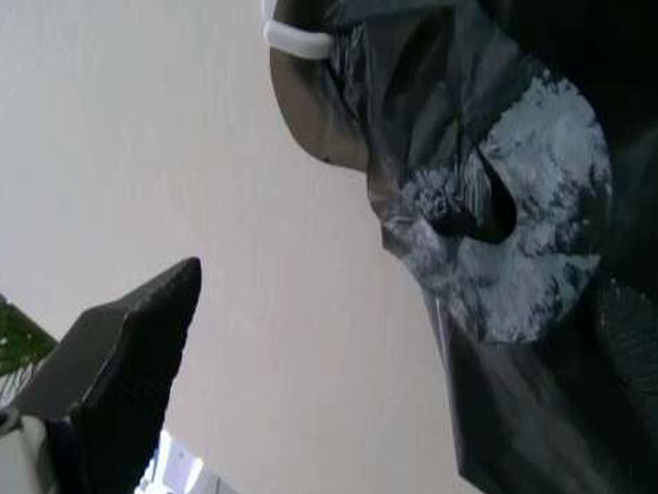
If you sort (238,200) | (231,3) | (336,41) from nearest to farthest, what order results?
(336,41) → (231,3) → (238,200)

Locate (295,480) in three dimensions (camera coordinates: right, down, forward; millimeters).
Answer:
(-37, 190, 479)

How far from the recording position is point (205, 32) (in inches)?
8.94

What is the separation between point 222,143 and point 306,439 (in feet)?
0.775

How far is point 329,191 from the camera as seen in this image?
23.4 cm

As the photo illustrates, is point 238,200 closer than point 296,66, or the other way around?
point 296,66

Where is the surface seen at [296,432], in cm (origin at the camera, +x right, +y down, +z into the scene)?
(-3.1, 12.9, 41.3)

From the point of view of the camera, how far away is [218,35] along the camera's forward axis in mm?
223

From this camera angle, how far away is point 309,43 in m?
0.146

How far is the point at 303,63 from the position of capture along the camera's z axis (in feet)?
0.504

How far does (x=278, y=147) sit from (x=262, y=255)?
0.074 metres

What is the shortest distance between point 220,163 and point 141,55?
6.4 cm

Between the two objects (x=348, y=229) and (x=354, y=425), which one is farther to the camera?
(x=354, y=425)

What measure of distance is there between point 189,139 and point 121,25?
0.059 m

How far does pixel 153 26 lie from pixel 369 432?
25.5cm

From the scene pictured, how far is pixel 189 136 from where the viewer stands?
0.906 feet

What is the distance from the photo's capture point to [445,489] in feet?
1.080

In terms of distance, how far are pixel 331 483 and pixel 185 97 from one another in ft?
1.007

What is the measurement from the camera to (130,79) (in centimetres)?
28.1

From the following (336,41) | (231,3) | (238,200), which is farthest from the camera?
(238,200)

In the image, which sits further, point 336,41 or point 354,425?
point 354,425

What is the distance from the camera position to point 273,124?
0.232m

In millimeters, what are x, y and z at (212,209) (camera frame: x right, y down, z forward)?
(-77, -18, 299)
